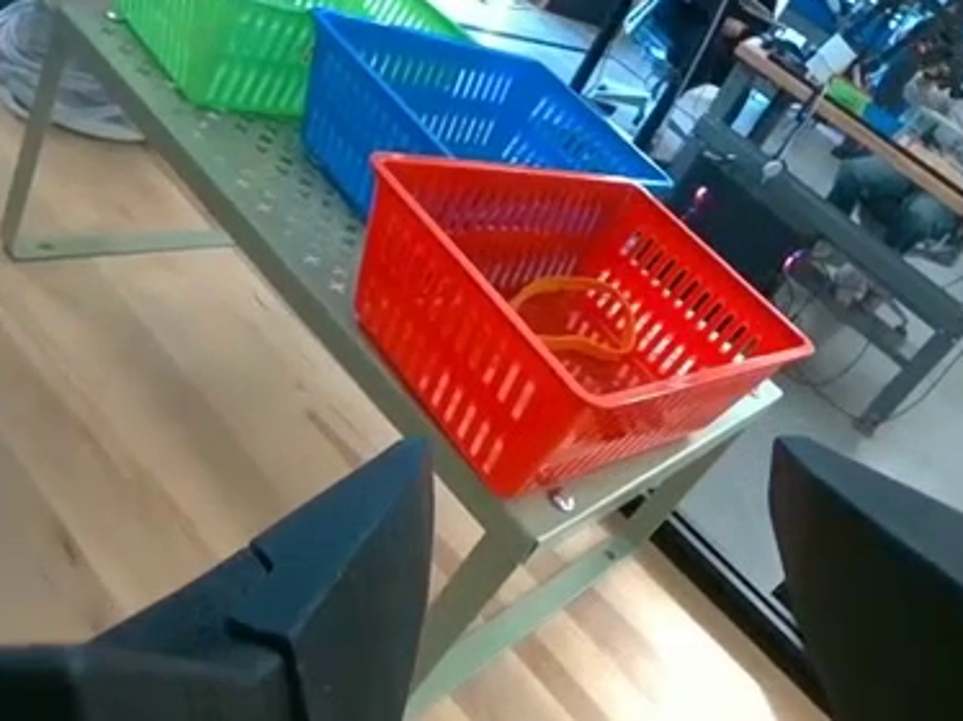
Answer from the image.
forward gripper travel left to the red basket @ [480, 225]: 208 mm
hand lateral shift for the red basket @ [480, 225]: left by 34 mm
